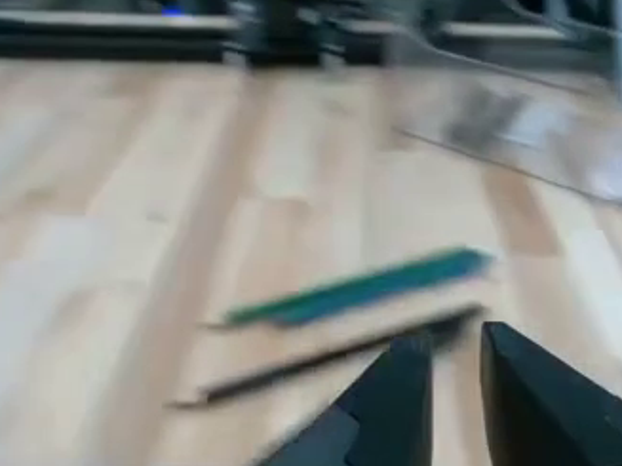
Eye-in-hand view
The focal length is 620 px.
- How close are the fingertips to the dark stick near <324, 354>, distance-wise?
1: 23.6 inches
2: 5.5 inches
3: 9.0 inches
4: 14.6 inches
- 3
